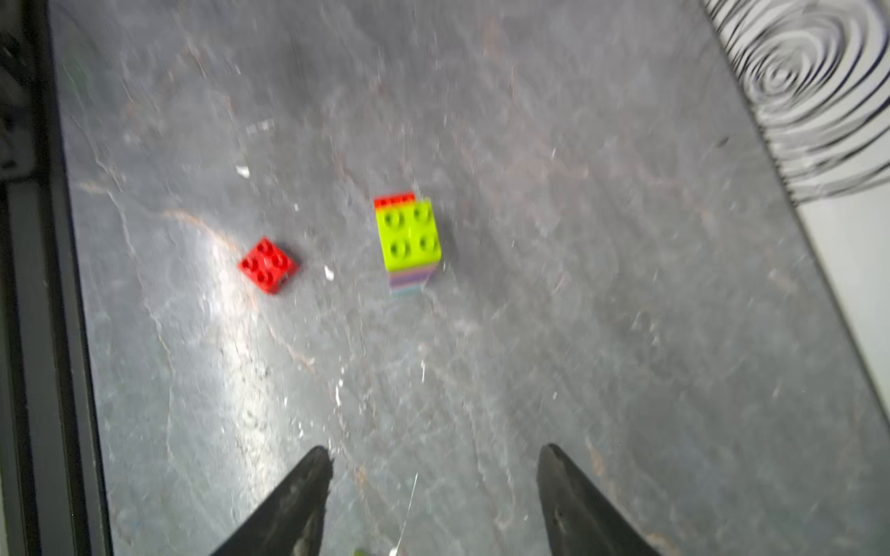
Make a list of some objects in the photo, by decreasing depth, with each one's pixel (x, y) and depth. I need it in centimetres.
1. red toy block: [266, 266], 25.3 cm
2. green toy block: [408, 234], 17.3 cm

